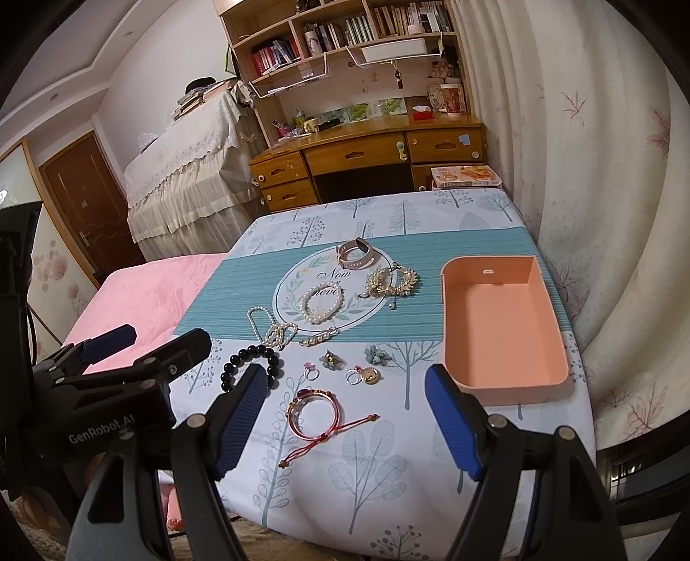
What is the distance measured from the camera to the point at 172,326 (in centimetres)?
68.9

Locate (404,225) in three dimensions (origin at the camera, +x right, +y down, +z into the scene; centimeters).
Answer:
(11.1, -13.8, 48.2)

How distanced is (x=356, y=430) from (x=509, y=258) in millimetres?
272

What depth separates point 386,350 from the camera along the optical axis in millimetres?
301

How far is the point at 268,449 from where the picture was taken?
0.809 ft

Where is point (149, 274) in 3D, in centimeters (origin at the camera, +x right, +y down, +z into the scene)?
(-98.3, -11.3, 104.6)

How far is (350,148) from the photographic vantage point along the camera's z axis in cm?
105.7

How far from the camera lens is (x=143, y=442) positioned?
6.2cm

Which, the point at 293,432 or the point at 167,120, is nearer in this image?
the point at 293,432

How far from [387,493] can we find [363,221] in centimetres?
47.8

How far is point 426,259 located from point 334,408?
26.1 centimetres

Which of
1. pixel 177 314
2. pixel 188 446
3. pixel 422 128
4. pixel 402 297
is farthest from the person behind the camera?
pixel 422 128

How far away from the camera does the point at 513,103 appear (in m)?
0.481

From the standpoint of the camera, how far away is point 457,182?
0.780m

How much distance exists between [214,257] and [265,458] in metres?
0.852

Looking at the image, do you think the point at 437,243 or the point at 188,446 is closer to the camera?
the point at 188,446

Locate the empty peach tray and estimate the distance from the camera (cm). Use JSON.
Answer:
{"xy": [500, 328], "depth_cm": 27.2}

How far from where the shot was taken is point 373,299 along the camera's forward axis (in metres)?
0.365
